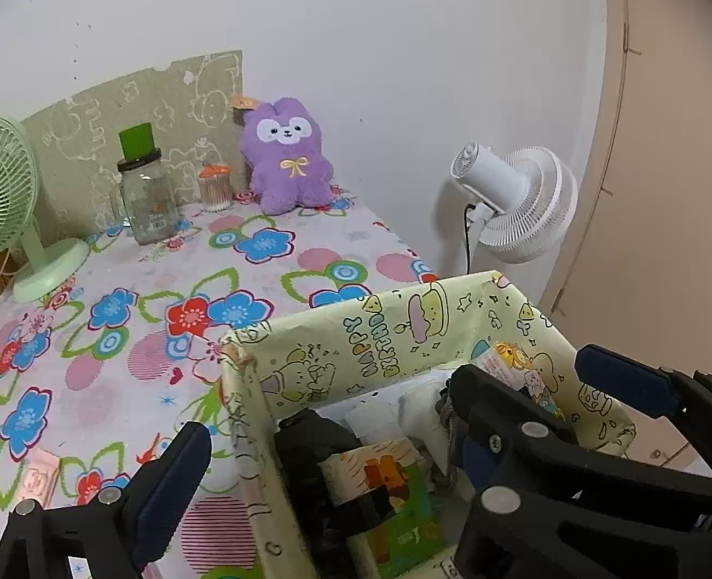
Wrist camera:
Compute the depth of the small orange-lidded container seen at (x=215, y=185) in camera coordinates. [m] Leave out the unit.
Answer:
0.513
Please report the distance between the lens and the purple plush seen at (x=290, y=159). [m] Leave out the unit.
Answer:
0.498
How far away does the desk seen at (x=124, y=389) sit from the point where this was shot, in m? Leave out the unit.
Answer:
0.247
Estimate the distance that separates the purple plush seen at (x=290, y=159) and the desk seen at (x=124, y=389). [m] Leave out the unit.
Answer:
0.402
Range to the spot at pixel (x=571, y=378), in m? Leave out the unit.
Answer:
0.170
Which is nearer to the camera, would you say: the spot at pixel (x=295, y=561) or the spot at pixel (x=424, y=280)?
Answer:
spot at pixel (x=295, y=561)
